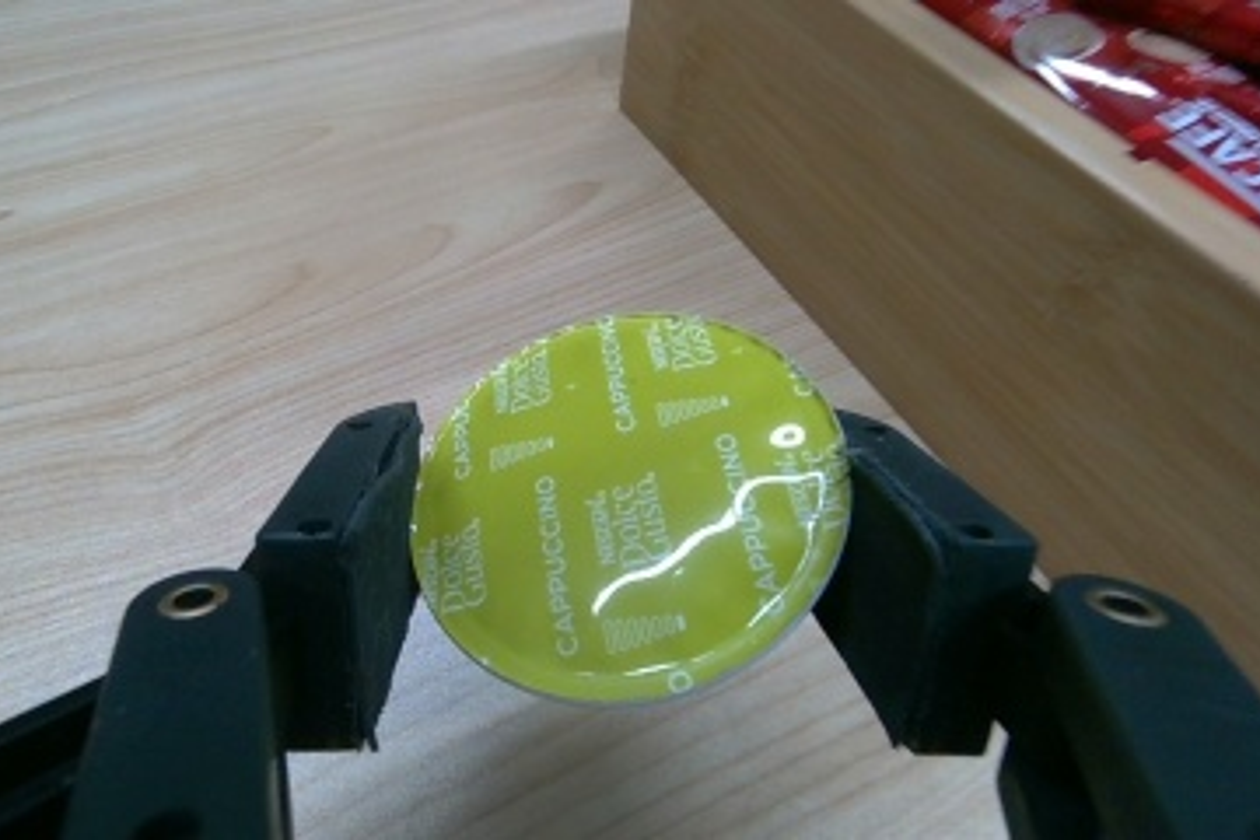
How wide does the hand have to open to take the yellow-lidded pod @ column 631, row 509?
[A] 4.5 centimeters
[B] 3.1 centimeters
[A] 4.5 centimeters
